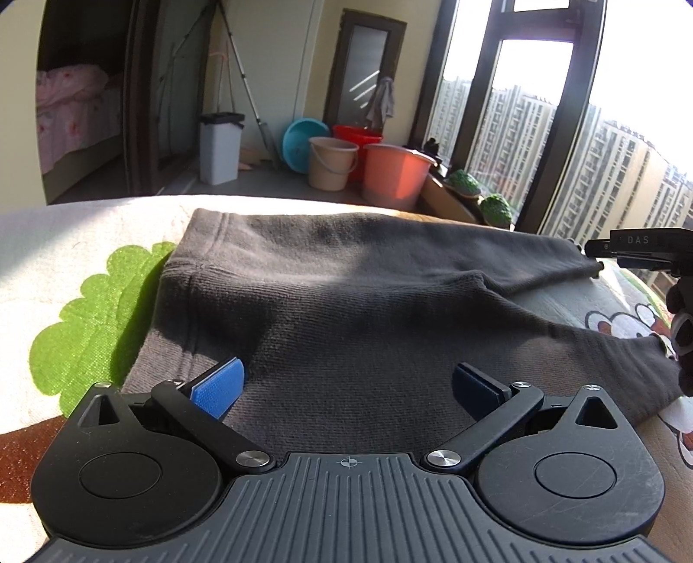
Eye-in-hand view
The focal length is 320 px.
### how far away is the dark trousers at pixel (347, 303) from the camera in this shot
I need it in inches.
7.1

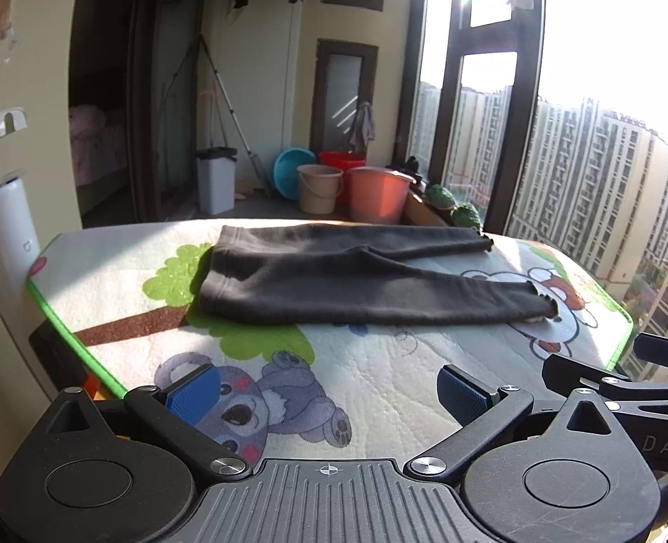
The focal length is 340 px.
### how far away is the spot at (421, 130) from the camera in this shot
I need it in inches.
85.0

